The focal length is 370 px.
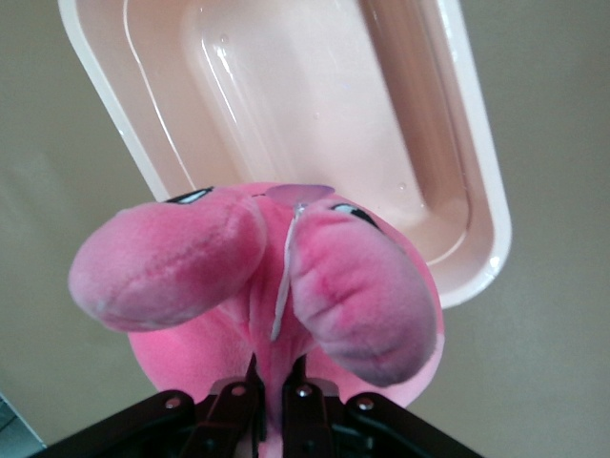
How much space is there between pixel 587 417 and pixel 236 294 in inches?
22.85

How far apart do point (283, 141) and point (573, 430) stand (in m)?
0.543

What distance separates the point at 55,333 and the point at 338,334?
23.11 inches

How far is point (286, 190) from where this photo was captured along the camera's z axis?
158 millimetres

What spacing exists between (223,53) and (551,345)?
50.5 centimetres

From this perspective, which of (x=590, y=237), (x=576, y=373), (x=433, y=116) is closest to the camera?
(x=433, y=116)

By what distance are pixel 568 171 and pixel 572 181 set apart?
12 millimetres

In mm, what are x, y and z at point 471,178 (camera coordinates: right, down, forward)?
(118, -37, 265)

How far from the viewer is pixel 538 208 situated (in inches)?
15.33

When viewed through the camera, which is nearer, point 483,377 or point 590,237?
point 590,237

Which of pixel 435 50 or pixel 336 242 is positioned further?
pixel 435 50

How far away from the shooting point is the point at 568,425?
0.495 metres

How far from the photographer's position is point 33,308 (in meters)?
0.520

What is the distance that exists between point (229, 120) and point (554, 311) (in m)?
0.431

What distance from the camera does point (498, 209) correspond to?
0.255 metres

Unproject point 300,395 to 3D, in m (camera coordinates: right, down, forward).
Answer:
(-0.002, 0.052, 0.115)

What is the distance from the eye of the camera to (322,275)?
0.347 feet

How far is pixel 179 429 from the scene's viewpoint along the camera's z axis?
0.105m

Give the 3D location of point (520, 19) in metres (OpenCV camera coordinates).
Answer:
(0.192, -0.189, 0.328)

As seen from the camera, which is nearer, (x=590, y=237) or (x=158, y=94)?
(x=158, y=94)

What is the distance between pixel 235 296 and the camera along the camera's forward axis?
128mm

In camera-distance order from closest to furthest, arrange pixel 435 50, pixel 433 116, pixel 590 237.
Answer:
pixel 435 50 < pixel 433 116 < pixel 590 237

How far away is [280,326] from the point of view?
0.127 m
